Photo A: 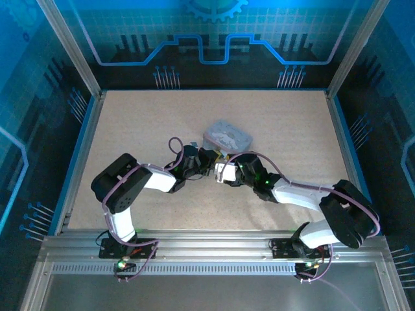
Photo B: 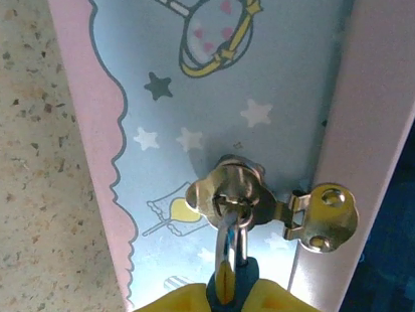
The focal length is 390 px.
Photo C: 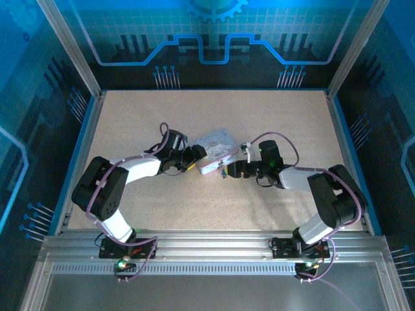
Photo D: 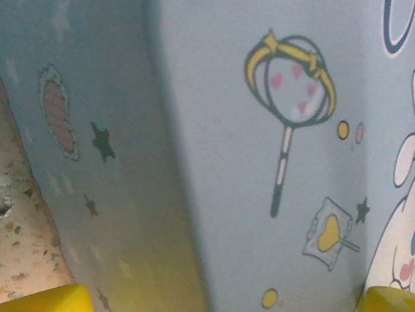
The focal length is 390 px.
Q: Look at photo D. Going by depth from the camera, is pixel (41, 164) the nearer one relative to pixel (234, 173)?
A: no
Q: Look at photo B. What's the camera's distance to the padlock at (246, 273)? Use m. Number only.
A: 0.09
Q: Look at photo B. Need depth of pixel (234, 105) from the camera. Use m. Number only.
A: 0.08
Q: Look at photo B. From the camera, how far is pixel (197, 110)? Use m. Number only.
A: 0.09
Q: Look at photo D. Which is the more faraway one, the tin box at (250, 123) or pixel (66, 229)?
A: pixel (66, 229)
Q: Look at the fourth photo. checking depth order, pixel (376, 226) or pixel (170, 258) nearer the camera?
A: pixel (170, 258)
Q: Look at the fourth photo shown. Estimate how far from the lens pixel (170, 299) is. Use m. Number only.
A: 0.06
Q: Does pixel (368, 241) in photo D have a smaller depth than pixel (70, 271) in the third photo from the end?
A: yes
